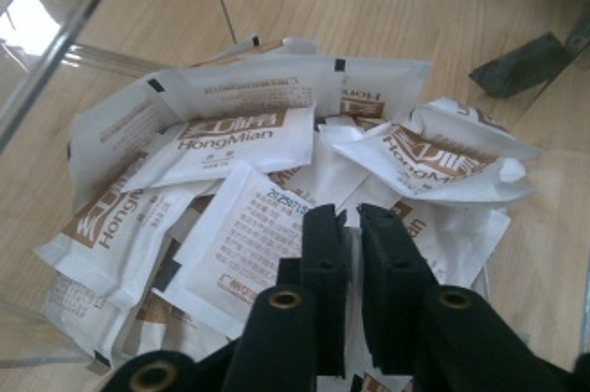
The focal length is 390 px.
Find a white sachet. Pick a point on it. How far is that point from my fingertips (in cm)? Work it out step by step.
Where the fingertips would meet: pixel (341, 241), depth ≈ 11.4 cm
White sachet: pixel (267, 139), depth ≈ 14.3 cm
Forward = object depth − fingertip depth = 14.3 − 11.4 = 2.9 cm
Right of the fingertips ≈ -2.4 cm
Down from the fingertips ≈ -3.5 cm
Total distance = √(forward² + right² + down²) = √(2.9² + (-2.4)² + (-3.5)²) = 5.1 cm
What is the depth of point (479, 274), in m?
0.12
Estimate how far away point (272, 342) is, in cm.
6.1
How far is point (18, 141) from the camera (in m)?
0.22
